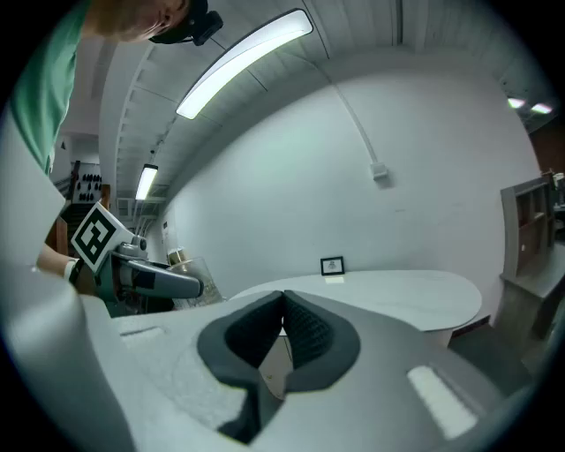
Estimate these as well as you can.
**depth of the surface at [232, 192]
(Unit: m) Roughly is fine. Digits only.**
1.27

**Not the pixel distance, the real one: how far is the surface at [313, 141] from the surface at [365, 259]? (Unit: m) Roughly is fine. Digits only.**
0.89

**Measure the surface at [232, 192] to the surface at [348, 258], straight line. (Unit: m) Roughly is fine. Digits only.**
1.18

